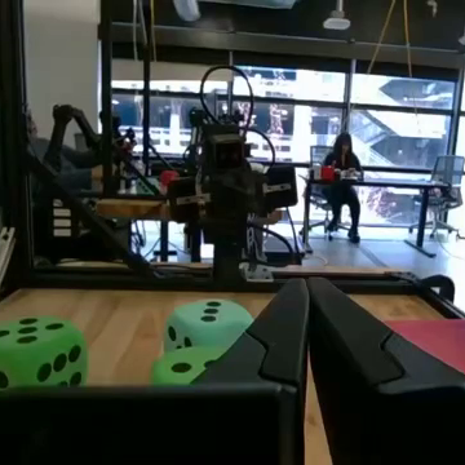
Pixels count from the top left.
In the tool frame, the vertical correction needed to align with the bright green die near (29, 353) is 7.0 in down.
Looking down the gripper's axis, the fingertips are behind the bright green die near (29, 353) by 8.4 in.
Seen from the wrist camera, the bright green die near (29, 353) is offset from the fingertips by 9.1 in left.
